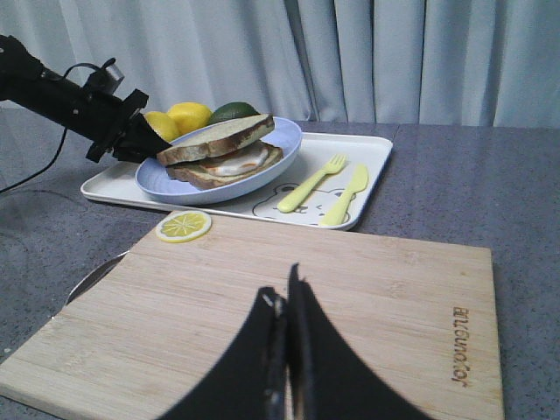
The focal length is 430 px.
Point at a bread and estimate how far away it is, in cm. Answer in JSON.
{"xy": [224, 137], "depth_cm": 50.4}
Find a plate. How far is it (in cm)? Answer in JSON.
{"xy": [154, 181], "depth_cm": 55.6}
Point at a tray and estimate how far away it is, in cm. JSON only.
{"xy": [114, 185], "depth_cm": 59.0}
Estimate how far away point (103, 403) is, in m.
0.274
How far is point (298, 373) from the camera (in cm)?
8.1
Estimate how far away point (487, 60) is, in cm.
64.2
